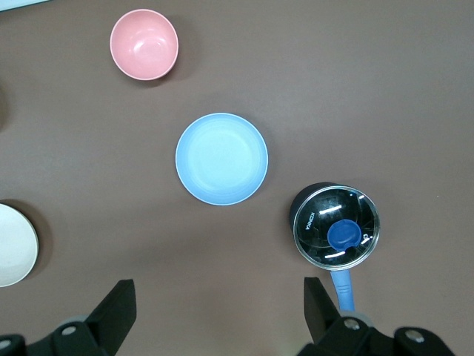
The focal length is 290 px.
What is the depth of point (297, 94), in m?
0.62
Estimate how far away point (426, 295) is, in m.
0.67
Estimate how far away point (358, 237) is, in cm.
52.4
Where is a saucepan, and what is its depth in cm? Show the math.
Position in the image: (335, 228)
Opposite edges: (291, 229), (368, 255)
Span in pixels = sqrt((368 - 291)^2 + (255 - 229)^2) = 81 px
Physical span ≈ 16.2 cm
Distance = focal length * physical span / span in pixels = 290 * 16.2 / 81 = 58.0 cm
